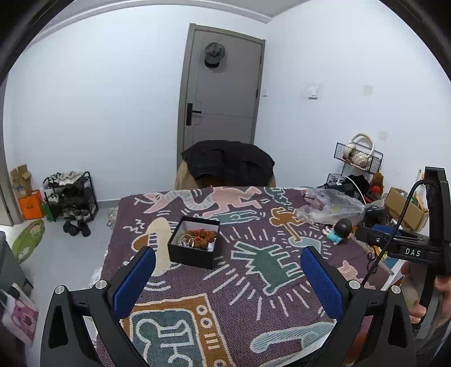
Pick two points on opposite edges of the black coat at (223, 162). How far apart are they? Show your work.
Actual size ≈ 48.1 cm
Edge pixels: (183, 159), (273, 166)
Size in pixels = √((273 − 183)² + (166 − 159)²) = 90 px
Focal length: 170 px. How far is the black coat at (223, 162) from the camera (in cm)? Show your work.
Depth = focal length × actual size / size in pixels = 170 × 48.1 / 90 = 90.9 cm
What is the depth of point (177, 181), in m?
0.87
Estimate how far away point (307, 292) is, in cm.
32.5
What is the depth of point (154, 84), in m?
1.34
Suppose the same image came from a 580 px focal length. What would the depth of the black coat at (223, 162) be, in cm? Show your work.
Depth = focal length × actual size / size in pixels = 580 × 48.1 / 90 = 310.0 cm
